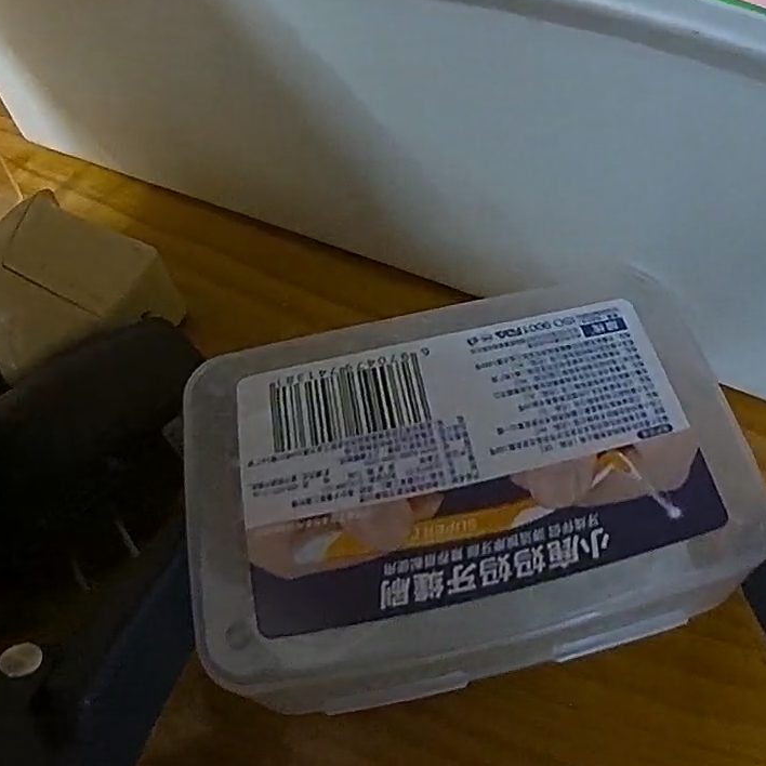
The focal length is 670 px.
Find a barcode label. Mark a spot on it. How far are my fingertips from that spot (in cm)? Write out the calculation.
Where the fingertips would meet: at (490, 512), depth ≈ 12.9 cm
Barcode label: at (374, 395), depth ≈ 9.9 cm
Forward = object depth - fingertip depth = 9.9 - 12.9 = -3.0 cm
Right of the fingertips ≈ -1.7 cm
Down from the fingertips ≈ -2.6 cm
Straight-line distance = √(forward² + right² + down²) = √((-3.0)² + (-1.7)² + (-2.6)²) = 4.3 cm
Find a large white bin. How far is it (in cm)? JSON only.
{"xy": [405, 24], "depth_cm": 9.7}
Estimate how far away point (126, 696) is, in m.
0.07
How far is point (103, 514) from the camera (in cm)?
10.5
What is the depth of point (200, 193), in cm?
16.9
